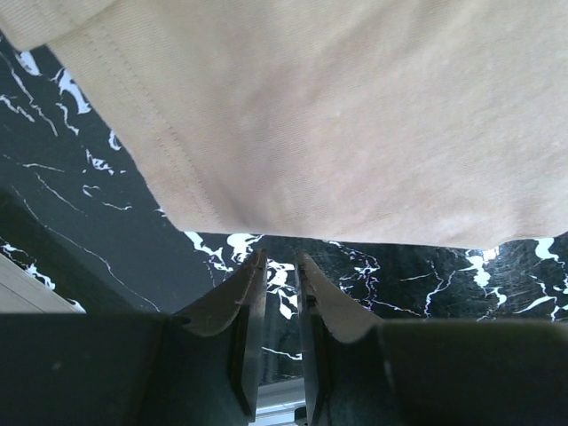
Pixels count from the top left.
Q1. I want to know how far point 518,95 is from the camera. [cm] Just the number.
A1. 12.6

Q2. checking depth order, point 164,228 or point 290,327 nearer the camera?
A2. point 164,228

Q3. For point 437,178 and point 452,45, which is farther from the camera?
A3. point 437,178

